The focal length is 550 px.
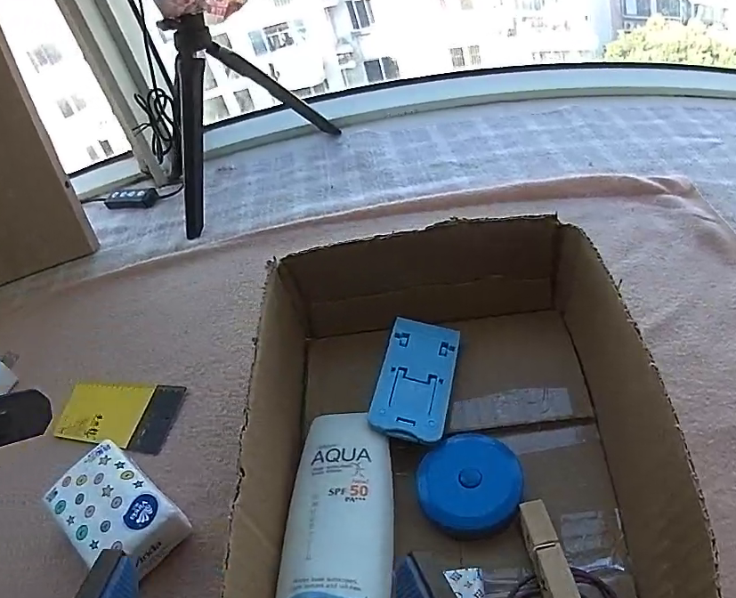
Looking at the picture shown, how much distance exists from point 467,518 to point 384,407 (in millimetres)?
67

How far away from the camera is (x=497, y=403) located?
275 mm

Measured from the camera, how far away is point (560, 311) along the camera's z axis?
31.2 cm

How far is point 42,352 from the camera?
389 mm

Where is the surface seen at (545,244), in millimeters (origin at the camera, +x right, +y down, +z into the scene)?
(99, -33, 295)

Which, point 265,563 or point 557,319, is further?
point 557,319

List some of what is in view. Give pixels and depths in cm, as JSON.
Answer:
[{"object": "wooden clothespin", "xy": [551, 554], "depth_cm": 19.8}, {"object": "cardboard box", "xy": [667, 428], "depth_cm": 19.1}, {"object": "blue phone stand", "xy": [417, 381], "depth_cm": 27.4}, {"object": "round blue tape measure", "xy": [471, 483], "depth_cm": 23.2}, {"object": "sunscreen tube", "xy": [335, 550], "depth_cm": 19.9}, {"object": "tripod", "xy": [192, 69], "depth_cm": 42.9}]

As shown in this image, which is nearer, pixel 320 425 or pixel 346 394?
pixel 320 425

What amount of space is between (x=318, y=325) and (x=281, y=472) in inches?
4.27

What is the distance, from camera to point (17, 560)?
24.9cm

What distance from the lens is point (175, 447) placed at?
0.970ft

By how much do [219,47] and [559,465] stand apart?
1.376 feet

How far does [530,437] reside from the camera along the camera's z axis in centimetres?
25.9

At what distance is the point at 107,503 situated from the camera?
0.784 ft

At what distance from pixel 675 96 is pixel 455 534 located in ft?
1.924

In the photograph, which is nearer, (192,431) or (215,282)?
(192,431)

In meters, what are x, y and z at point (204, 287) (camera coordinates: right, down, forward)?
(-0.122, -0.010, 0.402)

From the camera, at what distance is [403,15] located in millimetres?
540
